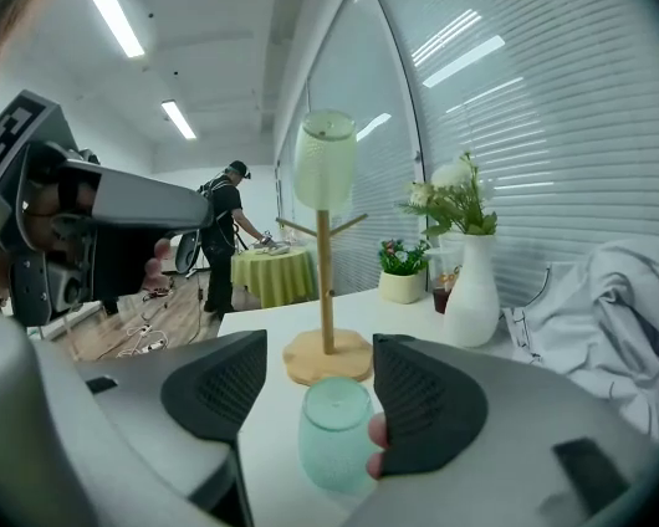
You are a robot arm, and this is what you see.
Relative to the camera, the surface at (306, 82) sits at a depth of 1.25 meters.
The distance of the surface at (174, 136) from the surface at (455, 174) is about 5.00 meters.
Weighing the surface at (269, 192) against the surface at (455, 174) for camera distance, the nearer is the surface at (455, 174).
Of the surface at (398, 194) and the surface at (383, 233), the one nearer the lens is the surface at (398, 194).
The surface at (225, 157) and the surface at (398, 194) are 4.40 meters apart.
The surface at (174, 136) sits 2.72 meters from the camera.
From the lens, the surface at (225, 157) is about 3.47 meters away.
